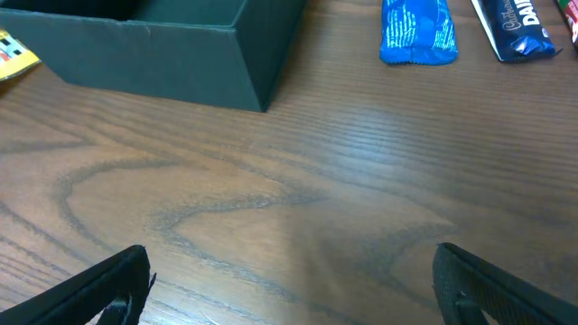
[request] Tell me which way, left or right, the TCP should go for the yellow packet.
[reply] left
[request] What's the approach distance from the fingertips to the yellow packet in centimetres?
[reply] 23.8
